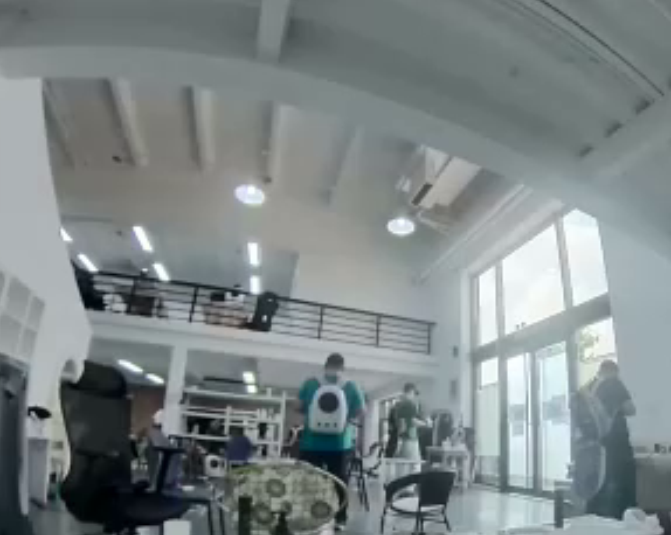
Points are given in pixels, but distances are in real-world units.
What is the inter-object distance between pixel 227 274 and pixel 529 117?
592.8 cm

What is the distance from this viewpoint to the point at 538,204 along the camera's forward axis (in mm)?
4915

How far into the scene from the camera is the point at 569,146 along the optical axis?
1954 mm

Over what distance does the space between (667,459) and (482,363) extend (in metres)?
4.027

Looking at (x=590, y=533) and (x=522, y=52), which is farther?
(x=522, y=52)

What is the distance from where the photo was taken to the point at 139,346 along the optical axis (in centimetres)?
595.6

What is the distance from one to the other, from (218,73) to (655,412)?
4.210 m

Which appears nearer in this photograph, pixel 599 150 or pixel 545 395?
pixel 599 150

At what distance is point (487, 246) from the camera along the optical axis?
246.72 inches

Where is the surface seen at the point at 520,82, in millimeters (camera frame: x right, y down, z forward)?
(905, -1025, 1688)

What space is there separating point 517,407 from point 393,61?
5087 mm

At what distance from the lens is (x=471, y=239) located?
6.244 m

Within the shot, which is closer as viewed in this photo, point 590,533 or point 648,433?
point 590,533

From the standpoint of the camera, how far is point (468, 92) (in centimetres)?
180.3

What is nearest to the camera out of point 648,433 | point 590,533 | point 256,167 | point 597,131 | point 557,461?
point 590,533

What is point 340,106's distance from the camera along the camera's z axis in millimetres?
1770

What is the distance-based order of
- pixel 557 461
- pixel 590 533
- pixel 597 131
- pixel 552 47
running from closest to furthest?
pixel 590 533, pixel 552 47, pixel 597 131, pixel 557 461

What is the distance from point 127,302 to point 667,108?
7.418m

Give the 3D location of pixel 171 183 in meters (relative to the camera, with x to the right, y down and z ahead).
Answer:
(-2.917, -1.565, 6.459)

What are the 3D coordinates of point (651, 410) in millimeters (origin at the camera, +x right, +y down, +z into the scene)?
(3015, 1226, 2354)

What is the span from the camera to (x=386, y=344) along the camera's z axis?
6.783 metres

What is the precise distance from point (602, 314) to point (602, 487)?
2684mm

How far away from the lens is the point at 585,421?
79.83 inches
